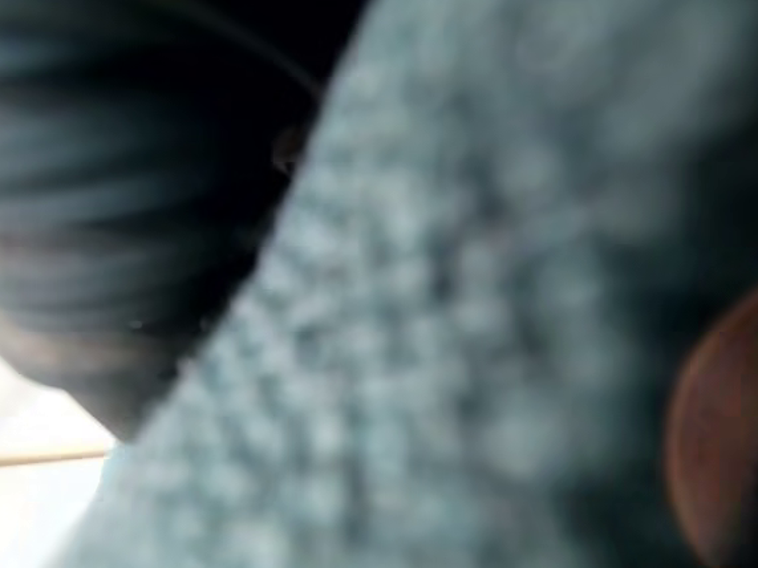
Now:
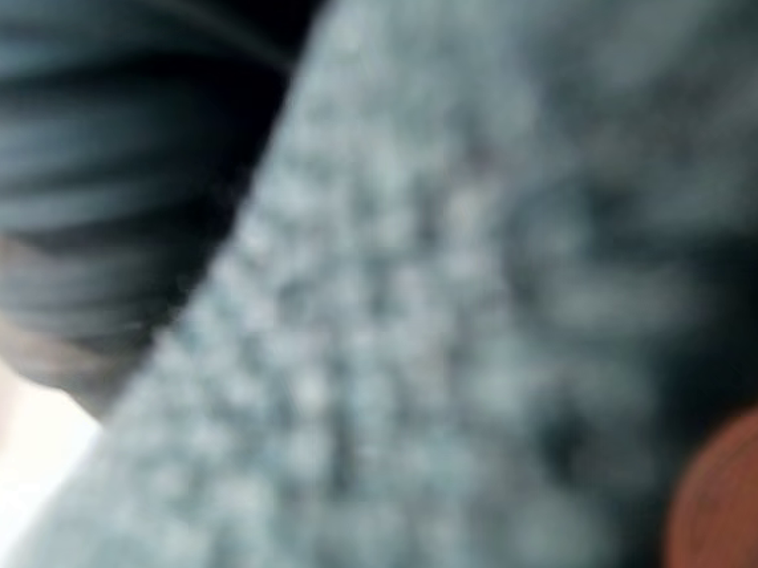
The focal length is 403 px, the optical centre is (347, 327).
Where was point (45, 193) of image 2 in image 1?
on the gripper
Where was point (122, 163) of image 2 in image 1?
on the gripper
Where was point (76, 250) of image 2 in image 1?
on the gripper
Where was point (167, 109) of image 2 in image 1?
on the gripper
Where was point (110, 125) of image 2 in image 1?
on the gripper
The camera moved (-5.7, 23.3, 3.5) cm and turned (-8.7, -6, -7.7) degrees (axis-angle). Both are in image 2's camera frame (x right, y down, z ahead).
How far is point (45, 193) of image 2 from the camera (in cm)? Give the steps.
Match in image 1: it moves with the camera, so can't triangulate
Estimated depth ~ 6.6 cm
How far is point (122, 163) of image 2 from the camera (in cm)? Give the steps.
Match in image 1: it moves with the camera, so can't triangulate
Estimated depth ~ 6.5 cm
